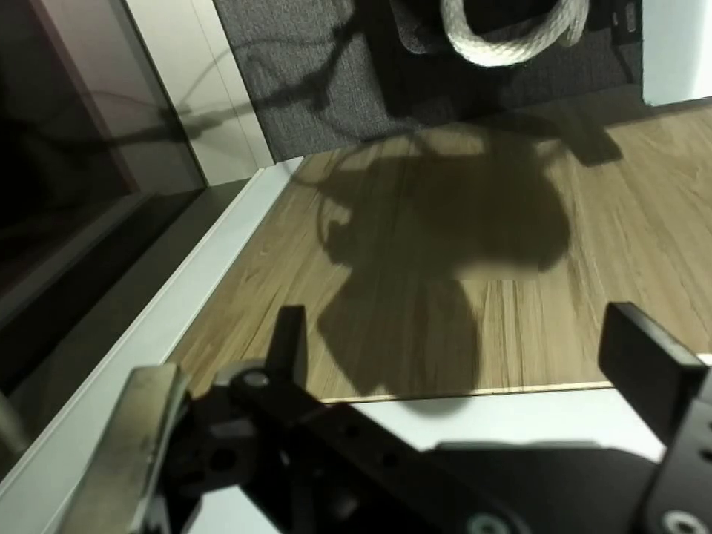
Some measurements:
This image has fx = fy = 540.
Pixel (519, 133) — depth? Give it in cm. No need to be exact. About 116 cm.
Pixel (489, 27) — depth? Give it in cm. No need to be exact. About 43 cm.
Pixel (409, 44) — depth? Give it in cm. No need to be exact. About 45 cm.
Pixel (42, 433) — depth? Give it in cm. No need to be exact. About 80 cm.
